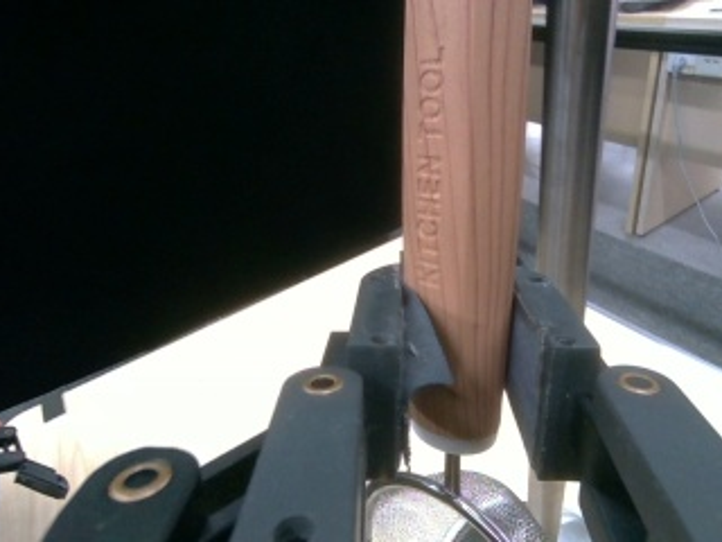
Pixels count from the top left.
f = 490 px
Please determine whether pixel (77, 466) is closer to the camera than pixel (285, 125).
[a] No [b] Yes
[b] Yes
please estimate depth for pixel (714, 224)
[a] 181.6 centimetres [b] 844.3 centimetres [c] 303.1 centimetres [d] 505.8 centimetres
[a] 181.6 centimetres
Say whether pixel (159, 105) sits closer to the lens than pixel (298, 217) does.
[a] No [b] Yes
[b] Yes
